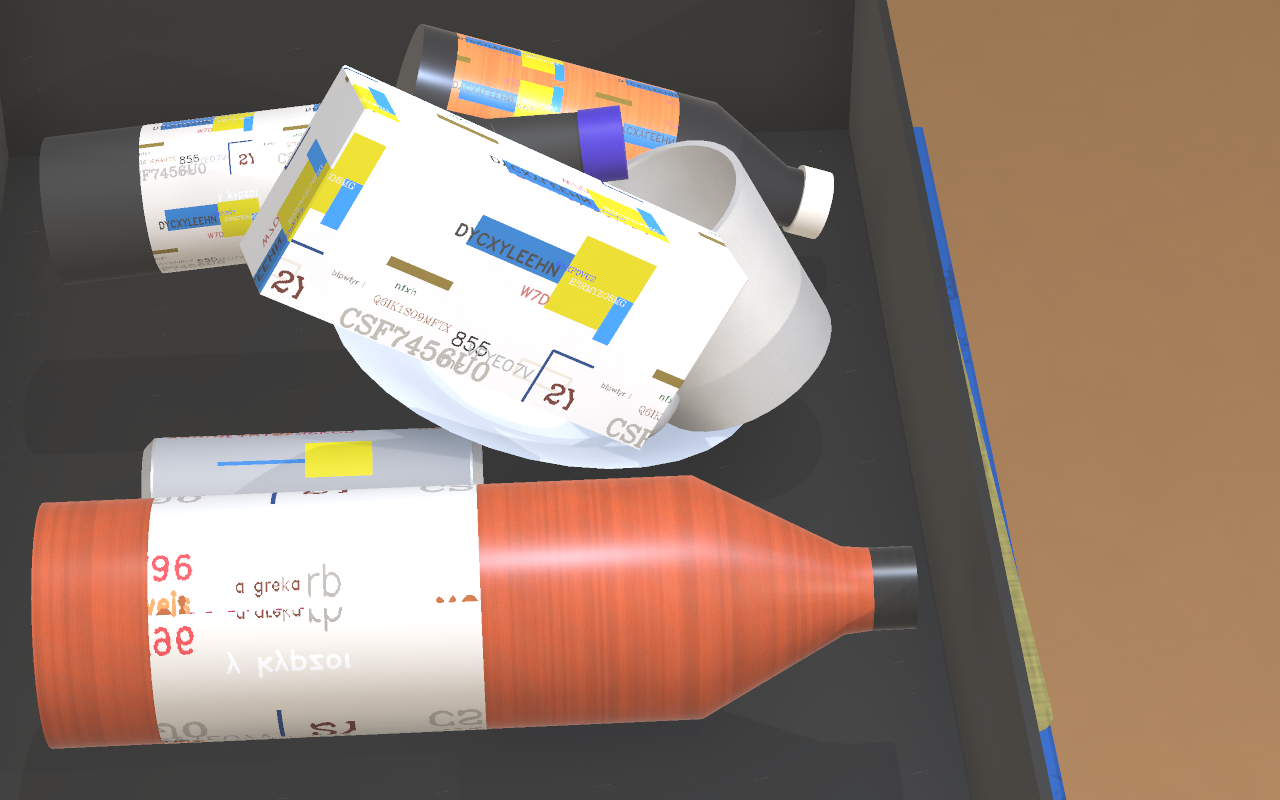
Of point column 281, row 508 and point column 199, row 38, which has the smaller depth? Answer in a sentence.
Of point column 281, row 508 and point column 199, row 38, the shallower in depth is point column 281, row 508.
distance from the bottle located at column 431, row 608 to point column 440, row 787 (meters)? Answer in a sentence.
Between the bottle located at column 431, row 608 and point column 440, row 787, the distance is 0.12 m.
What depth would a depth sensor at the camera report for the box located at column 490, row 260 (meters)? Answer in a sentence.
Along the camera's viewing axis, the box located at column 490, row 260 is 1.27 m out.
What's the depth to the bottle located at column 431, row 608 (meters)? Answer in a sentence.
Relative to the camera, the bottle located at column 431, row 608 sits at a depth of 1.20 m.
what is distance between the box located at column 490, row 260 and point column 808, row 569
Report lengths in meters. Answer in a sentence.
A straight line from the box located at column 490, row 260 to point column 808, row 569 would be 0.16 m long.
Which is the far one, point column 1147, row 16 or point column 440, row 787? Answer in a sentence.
Of point column 1147, row 16 and point column 440, row 787, the one with the larger depth is point column 1147, row 16.
